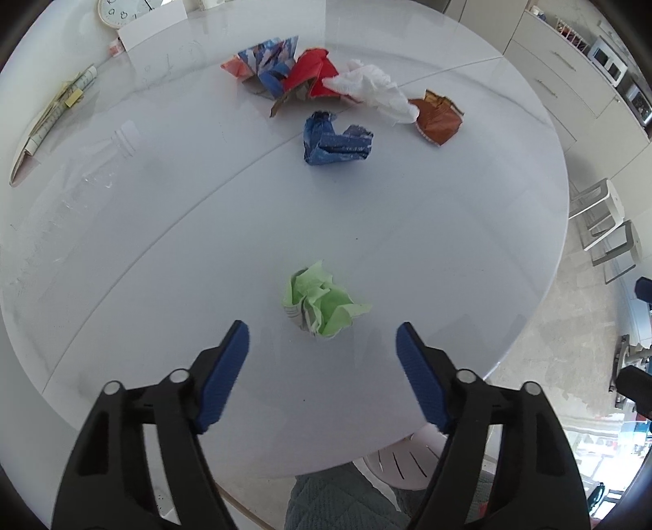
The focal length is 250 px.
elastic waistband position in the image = no elastic waistband in view
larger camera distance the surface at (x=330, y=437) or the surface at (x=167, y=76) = the surface at (x=167, y=76)
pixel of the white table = (x=448, y=245)
